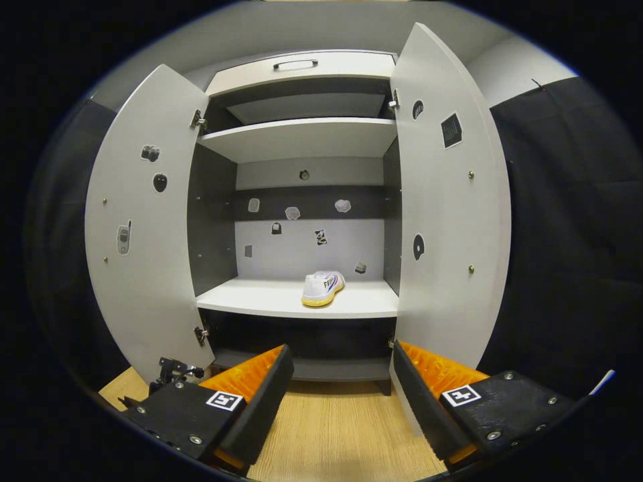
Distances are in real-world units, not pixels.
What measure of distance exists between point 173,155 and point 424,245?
513 millimetres

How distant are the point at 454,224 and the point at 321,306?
0.35 m

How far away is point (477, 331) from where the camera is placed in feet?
0.46

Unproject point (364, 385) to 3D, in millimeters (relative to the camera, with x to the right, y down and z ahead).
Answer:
(119, 501, 501)

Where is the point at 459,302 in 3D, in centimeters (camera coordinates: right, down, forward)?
(14.2, 7.2, 17.9)

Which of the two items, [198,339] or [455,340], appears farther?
[198,339]

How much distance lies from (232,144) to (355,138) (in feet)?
1.10

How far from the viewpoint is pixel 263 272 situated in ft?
2.33

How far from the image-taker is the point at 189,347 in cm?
37.1

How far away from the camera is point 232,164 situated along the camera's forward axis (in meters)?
0.64

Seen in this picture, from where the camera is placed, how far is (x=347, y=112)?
0.60 metres

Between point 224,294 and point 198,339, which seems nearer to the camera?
point 198,339

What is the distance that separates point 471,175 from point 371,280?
558 mm

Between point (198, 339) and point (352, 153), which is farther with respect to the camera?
point (352, 153)

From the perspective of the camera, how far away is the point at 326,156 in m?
0.67

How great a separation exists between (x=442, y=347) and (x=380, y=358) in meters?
0.35

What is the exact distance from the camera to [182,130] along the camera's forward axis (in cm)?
33.9

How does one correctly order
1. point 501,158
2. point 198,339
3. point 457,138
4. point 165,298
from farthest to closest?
1. point 198,339
2. point 165,298
3. point 457,138
4. point 501,158

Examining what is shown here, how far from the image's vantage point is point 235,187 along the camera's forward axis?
69.0cm

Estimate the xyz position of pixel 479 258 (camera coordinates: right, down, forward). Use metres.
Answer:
(0.140, 0.017, 0.153)

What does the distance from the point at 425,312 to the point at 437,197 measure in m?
0.18

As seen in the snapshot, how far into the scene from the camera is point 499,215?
0.408ft

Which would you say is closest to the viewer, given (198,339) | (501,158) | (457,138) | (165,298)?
(501,158)
